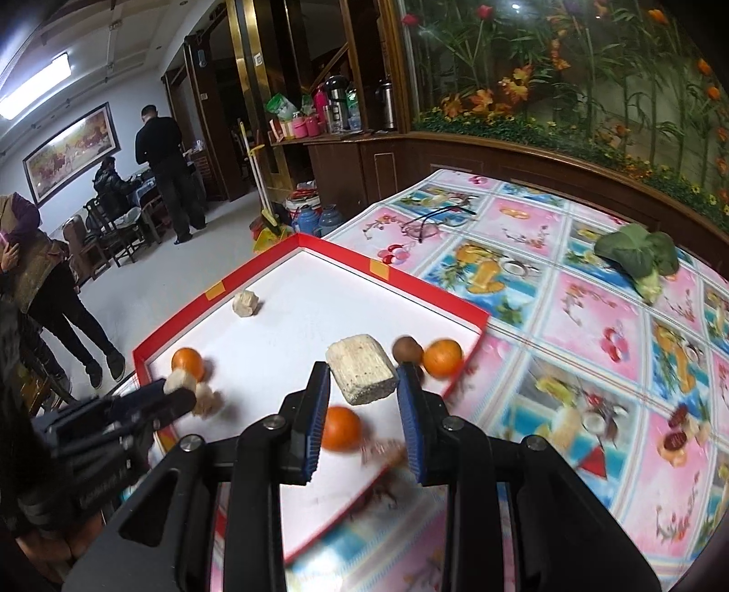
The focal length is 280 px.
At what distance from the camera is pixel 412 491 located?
150mm

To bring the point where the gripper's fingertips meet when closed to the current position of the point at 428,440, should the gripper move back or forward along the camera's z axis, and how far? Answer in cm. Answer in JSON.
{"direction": "back", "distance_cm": 6.0}

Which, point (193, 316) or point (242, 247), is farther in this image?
point (242, 247)

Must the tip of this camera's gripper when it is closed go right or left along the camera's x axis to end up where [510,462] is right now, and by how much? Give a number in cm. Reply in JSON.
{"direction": "right", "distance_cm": 4.0}

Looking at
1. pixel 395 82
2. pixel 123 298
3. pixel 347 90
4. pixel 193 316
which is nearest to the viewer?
pixel 193 316

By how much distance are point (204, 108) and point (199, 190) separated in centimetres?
115.9

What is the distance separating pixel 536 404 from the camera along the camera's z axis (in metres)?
0.177

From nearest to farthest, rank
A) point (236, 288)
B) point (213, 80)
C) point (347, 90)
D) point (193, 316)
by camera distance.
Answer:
1. point (193, 316)
2. point (236, 288)
3. point (347, 90)
4. point (213, 80)

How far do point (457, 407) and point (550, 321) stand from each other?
0.446ft

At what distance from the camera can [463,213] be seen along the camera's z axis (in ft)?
1.350

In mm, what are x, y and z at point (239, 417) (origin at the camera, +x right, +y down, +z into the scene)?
(-97, 94, 196)

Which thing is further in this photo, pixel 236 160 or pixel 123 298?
pixel 236 160

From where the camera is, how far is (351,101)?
1337mm

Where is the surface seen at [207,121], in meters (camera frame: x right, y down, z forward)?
(-1.877, -2.184, 2.532)

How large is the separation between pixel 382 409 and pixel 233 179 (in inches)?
150.16

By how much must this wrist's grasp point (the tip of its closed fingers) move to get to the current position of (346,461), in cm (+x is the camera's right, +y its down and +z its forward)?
(-1.1, 7.2, 3.8)

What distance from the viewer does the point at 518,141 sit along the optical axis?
899 mm

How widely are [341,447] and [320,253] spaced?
239mm

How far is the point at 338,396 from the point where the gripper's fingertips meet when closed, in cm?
8.6

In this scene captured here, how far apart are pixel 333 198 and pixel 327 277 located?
4.713ft

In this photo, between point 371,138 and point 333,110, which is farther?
point 333,110

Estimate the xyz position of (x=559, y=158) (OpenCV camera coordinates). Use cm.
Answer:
(76.4, -54.7, 77.8)

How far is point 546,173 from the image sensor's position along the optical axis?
85.5cm

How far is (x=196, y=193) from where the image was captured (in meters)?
2.566

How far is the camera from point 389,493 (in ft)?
0.495

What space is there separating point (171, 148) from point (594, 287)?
122.18 inches

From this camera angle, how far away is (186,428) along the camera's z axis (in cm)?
18.9
